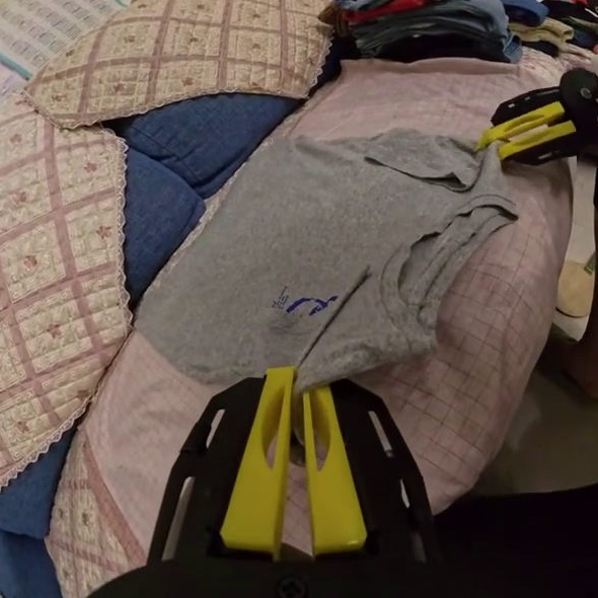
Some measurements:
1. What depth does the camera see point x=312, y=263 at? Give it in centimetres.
41.3
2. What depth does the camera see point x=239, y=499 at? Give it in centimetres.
6.0
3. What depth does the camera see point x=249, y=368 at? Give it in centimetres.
36.1
